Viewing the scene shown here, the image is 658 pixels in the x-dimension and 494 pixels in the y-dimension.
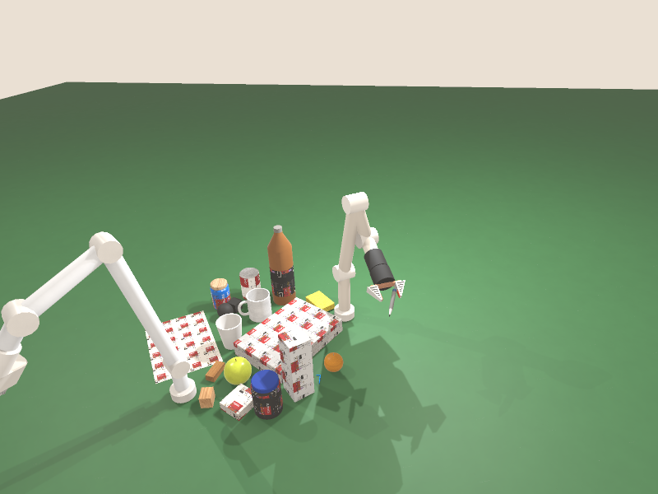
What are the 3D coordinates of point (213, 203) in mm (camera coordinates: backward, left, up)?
(-2536, 650, 243)

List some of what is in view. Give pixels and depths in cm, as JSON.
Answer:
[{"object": "can", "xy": [249, 280], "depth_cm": 168.6}, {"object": "box", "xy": [296, 363], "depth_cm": 124.1}, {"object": "sponge", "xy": [321, 301], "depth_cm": 166.6}, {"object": "block", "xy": [215, 371], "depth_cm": 139.0}]

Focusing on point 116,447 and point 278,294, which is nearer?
point 116,447

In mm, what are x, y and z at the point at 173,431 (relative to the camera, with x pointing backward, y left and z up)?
(-1231, 423, -504)

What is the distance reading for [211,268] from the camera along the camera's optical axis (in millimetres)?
1945

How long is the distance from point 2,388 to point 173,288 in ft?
2.841

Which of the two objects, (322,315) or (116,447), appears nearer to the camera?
(116,447)

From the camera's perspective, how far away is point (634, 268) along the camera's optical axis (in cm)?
184.9

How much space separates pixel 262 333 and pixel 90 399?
539mm

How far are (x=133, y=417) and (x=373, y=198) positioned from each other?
5.468 ft

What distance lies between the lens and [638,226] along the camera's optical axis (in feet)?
7.075

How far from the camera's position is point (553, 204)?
2.396m

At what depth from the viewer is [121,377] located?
1.411 meters

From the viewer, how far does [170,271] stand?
6.358 feet

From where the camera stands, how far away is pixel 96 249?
0.995 meters

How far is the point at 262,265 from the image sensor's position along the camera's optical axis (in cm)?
195.6

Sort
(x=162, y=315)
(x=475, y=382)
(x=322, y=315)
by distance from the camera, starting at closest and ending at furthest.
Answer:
(x=475, y=382), (x=322, y=315), (x=162, y=315)

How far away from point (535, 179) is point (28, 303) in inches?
103.10
